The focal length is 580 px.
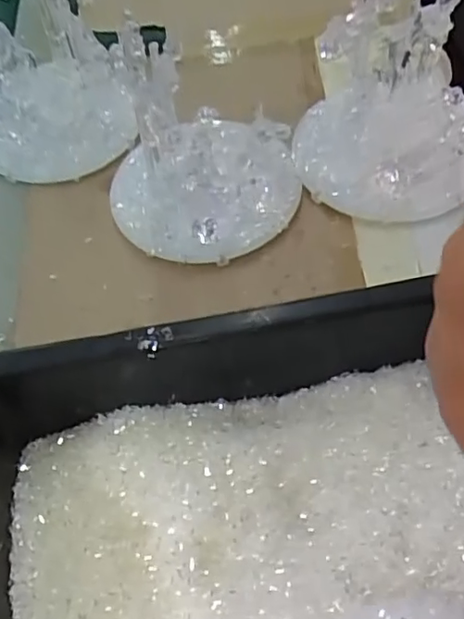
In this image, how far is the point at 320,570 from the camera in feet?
0.833

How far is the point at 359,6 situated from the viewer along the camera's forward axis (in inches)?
14.33

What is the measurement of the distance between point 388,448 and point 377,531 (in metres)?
0.041

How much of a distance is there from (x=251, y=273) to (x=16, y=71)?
24.4 centimetres

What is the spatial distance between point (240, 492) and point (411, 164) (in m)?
0.246

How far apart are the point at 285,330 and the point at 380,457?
0.082 m

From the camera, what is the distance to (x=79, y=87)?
0.472m

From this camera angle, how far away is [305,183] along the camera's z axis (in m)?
0.417

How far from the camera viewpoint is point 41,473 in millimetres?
274

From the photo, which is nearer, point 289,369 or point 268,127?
point 289,369

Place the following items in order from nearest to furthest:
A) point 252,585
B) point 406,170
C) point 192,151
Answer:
point 252,585 → point 192,151 → point 406,170

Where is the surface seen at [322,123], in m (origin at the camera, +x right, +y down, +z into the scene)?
(0.065, -0.129, 0.443)

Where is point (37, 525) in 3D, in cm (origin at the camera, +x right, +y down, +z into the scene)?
(-9.1, 10.1, 26.1)

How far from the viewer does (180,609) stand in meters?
0.249

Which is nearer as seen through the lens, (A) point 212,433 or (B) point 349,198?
(A) point 212,433

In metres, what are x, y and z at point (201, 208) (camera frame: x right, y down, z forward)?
(-0.019, -0.063, 0.387)

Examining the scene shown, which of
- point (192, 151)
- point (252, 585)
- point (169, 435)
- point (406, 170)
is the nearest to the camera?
point (252, 585)

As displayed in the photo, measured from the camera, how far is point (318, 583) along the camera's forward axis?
0.248 meters

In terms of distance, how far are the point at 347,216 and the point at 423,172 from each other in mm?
54

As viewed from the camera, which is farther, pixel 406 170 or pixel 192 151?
pixel 406 170

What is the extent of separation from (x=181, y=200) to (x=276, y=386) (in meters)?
0.150

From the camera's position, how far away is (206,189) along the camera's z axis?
1.240 ft

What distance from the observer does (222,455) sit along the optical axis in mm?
276
